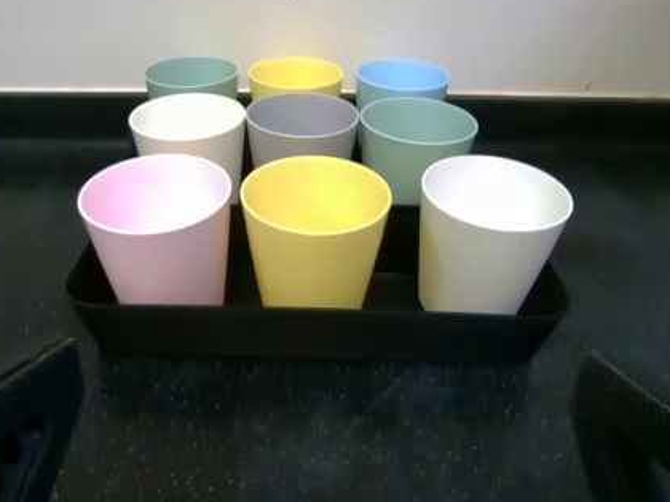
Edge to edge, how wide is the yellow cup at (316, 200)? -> 2.5 in or so.
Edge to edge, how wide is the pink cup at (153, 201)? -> 2.5 in or so.
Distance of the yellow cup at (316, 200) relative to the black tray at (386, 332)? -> approx 3.2 in
